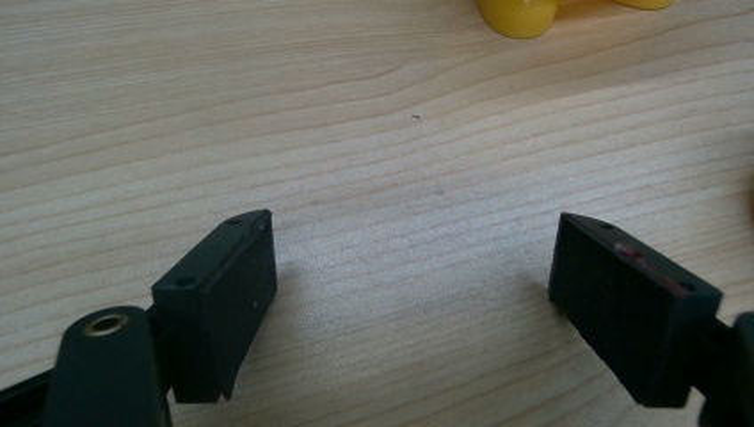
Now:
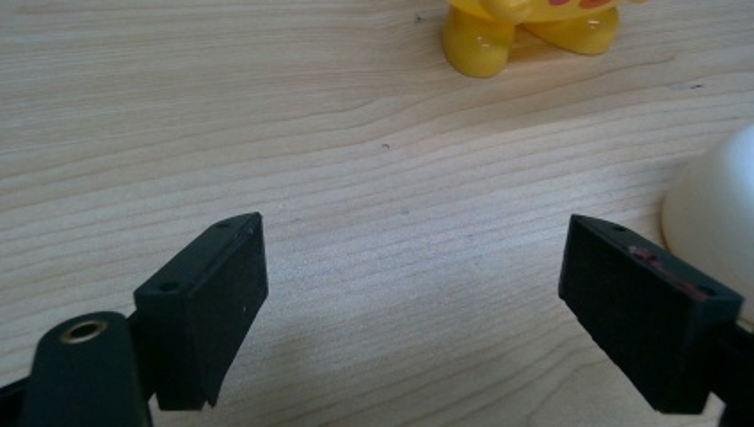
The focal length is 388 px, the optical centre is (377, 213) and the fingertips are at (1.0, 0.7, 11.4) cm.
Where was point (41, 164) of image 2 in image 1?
[34, 143]
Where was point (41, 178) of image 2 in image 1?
[34, 158]
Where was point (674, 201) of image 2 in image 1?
out of view
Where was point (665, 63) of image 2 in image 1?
[745, 15]
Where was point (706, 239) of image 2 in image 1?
out of view
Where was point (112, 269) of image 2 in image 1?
[108, 259]
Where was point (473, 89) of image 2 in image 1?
[516, 52]
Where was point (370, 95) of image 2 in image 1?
[397, 60]
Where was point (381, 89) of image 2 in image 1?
[409, 54]
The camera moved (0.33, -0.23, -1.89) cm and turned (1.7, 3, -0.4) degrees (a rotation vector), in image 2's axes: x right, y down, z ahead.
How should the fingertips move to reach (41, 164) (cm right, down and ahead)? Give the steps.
In image 1: (34, 143)
Lens distortion: small
Without the rotation = (34, 143) rotated by (-1.7, -3, 0.4) degrees = (-2, 149)
Parallax in x = -2 − 41 = -43 px
Pixels from centre = -2 − 377 = -379 px
Depth = (focal length × move right − pixels from centre × move ahead) ÷ parallax = (388 × 0.33 − (-379) × (-1.89)) ÷ (-43) = (128.04 − 716.31) ÷ (-43) = -588.27 ÷ (-43) = 13.7 cm
Right of the camera ≈ -12.0 cm
Down from the camera ≈ -1.8 cm
From the fingertips = (right, down, depth) − fingertips = (-12.0, -1.8, 13.7) − (1.0, 0.7, 11.4) = (-13.0, -2.5, 2.3) cm
Would closing now pinch that exact spot? no
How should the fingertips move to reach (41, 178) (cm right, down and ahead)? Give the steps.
In image 1: (34, 158)
Lens distortion: small
Without the rotation = (34, 158) rotated by (-1.7, -3, 0.4) degrees = (-2, 165)
Parallax in x = -2 − 41 = -43 px
Pixels from centre = -2 − 377 = -379 px
Depth = (focal length × move right − pixels from centre × move ahead) ÷ parallax = (388 × 0.33 − (-379) × (-1.89)) ÷ (-43) = (128.04 − 716.31) ÷ (-43) = -588.27 ÷ (-43) = 13.7 cm
Right of the camera ≈ -12.0 cm
Down from the camera ≈ -1.3 cm
From the fingertips = (right, down, depth) − fingertips = (-12.0, -1.3, 13.7) − (1.0, 0.7, 11.4) = (-13.0, -2.0, 2.3) cm
Would closing now pinch that exact spot? no
